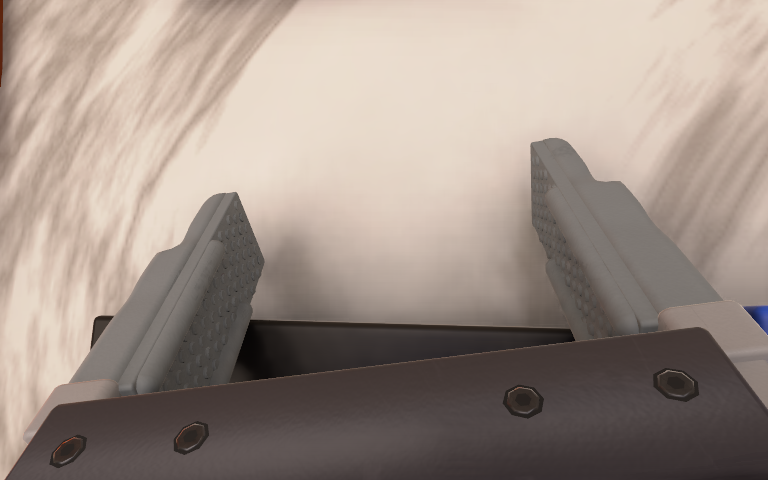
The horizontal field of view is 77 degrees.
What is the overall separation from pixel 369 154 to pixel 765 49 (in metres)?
0.136

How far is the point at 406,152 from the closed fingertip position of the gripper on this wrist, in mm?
31

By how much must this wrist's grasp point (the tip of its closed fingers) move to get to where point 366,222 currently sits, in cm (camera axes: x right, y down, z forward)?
(-0.7, 0.4, 1.9)

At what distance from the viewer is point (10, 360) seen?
0.186 meters

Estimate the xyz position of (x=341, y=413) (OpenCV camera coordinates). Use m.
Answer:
(-0.005, 0.022, 0.063)

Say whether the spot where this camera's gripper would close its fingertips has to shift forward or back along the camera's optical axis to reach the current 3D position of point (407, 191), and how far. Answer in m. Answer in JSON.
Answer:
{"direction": "forward", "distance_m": 0.019}

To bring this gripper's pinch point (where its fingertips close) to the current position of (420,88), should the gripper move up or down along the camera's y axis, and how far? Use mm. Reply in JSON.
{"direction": "up", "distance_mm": 45}

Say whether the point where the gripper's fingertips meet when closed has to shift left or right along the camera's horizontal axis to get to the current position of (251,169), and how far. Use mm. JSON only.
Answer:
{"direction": "left", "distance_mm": 51}

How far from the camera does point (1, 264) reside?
19.4 cm

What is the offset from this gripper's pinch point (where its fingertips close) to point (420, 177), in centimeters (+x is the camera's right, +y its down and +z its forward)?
(1.2, -1.2, 1.9)

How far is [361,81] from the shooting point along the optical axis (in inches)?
7.16

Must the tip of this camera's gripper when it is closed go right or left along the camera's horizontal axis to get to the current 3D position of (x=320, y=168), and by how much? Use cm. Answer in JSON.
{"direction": "left", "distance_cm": 2.4}

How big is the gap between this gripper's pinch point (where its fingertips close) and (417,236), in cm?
2.1

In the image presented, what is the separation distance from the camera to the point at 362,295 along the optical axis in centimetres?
16.9

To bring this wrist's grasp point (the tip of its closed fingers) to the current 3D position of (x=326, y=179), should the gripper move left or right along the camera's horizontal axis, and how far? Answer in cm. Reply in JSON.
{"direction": "left", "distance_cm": 2.2}

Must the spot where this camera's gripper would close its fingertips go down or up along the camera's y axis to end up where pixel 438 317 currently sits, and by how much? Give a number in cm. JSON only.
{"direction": "down", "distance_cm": 3.7}

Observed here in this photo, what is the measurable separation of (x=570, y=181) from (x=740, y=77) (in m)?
0.093

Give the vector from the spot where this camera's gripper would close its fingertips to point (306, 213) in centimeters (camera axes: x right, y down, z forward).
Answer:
(-2.9, 0.1, 2.4)

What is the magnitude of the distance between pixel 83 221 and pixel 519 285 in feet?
0.549

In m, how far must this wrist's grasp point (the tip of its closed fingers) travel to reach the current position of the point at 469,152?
0.040
